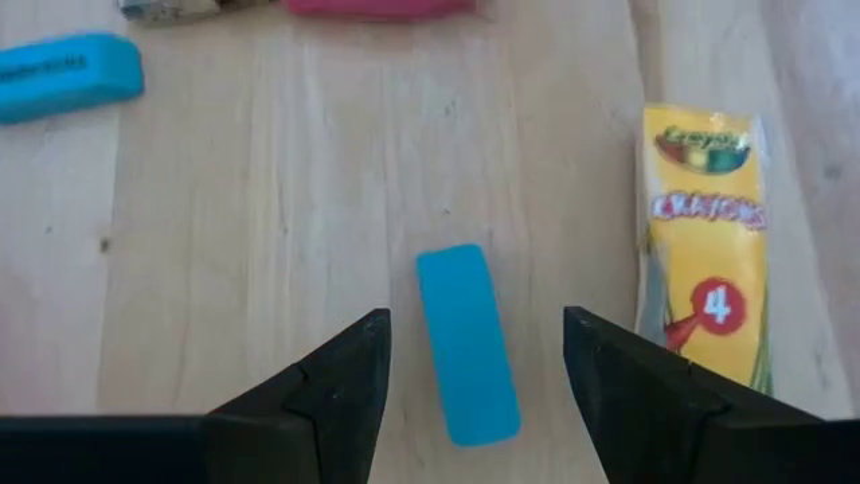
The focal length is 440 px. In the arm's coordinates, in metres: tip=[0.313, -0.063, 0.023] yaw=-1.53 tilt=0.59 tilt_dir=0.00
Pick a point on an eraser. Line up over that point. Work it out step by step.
Eraser: pixel (466, 342)
Spot straight below the gripper: (464, 329)
Gap right in the image ≈ 0.000 m
Gap up in the image ≈ -0.004 m
Image right, in the arm's axes = (cos(yaw), sin(yaw)) = (cos(-1.53), sin(-1.53)) = (0.041, -0.999)
Image up, in the arm's axes = (-sin(yaw), cos(yaw)) = (0.999, 0.041)
Move = gap right × image right + gap up × image up = 0.000 × (0.041, -0.999) + (-0.004) × (0.999, 0.041) = (-0.004, 0.000) m
Target = tip + move = (0.313, -0.063) + (-0.004, 0.000) = (0.309, -0.063) m
Length of the move = √((-0.004)² + 0.000²) = 0.004 m
Already lined up (within 0.02 m)? 0.004 < 0.02, so yes
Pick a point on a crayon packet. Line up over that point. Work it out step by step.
Crayon packet: pixel (708, 239)
Spot straight below the gripper: (464, 329)
Gap right in the image ≈ 0.073 m
Gap up in the image ≈ 0.025 m
Image right, in the arm's axes = (cos(yaw), sin(yaw)) = (cos(-1.53), sin(-1.53)) = (0.041, -0.999)
Image up, in the arm's axes = (-sin(yaw), cos(yaw)) = (0.999, 0.041)
Move = gap right × image right + gap up × image up = 0.073 × (0.041, -0.999) + 0.025 × (0.999, 0.041) = (0.028, -0.072) m
Target = tip + move = (0.313, -0.063) + (0.028, -0.072) = (0.341, -0.135) m
Length of the move = √(0.028² + (-0.072)²) = 0.077 m
Already lined up (within 0.02 m)? 0.077 ≥ 0.02, so no
